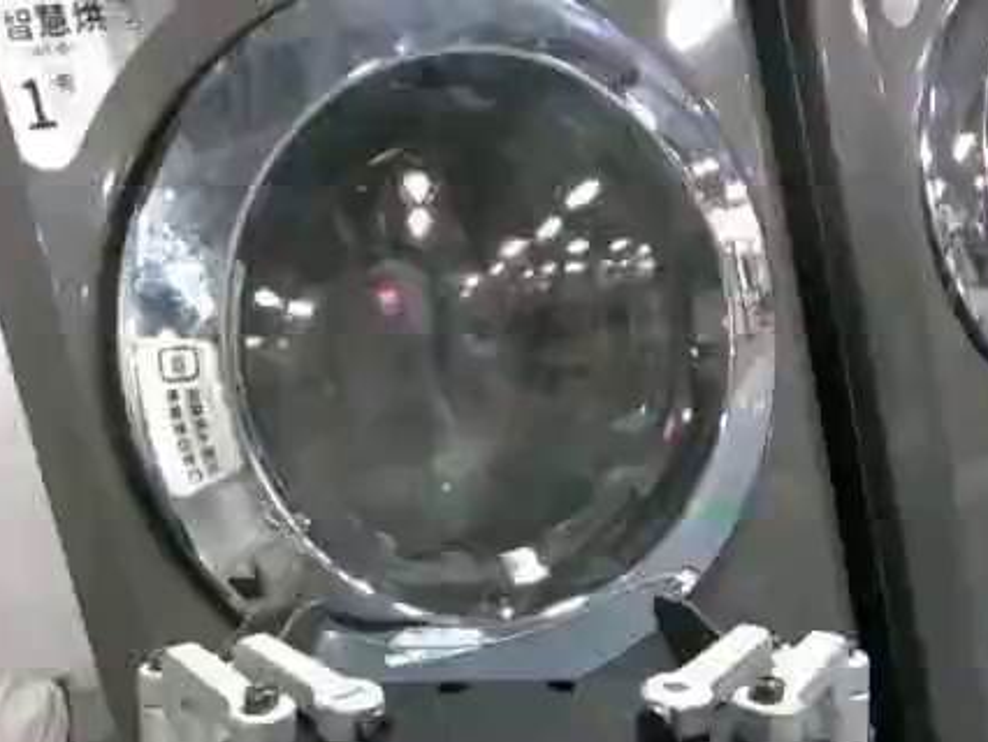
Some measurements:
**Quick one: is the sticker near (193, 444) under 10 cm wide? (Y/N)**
Y

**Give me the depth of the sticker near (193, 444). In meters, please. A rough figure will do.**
approximately 0.53 m

